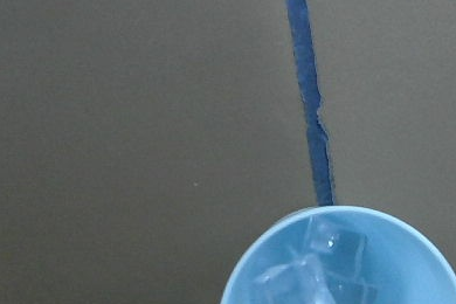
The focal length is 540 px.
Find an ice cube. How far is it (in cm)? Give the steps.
Location: (339, 246)
Edge pixels: (305, 235), (361, 259)
Size in pixels = sqrt((361 - 305)**2 + (259 - 235)**2) = 61 px
Actual size ~ 2.6 cm
Distance from the camera = focal length * actual size / size in pixels = 540 * 2.6 / 61 = 23.0 cm
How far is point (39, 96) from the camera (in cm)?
25.4
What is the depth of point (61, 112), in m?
0.253
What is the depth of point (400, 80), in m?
0.251
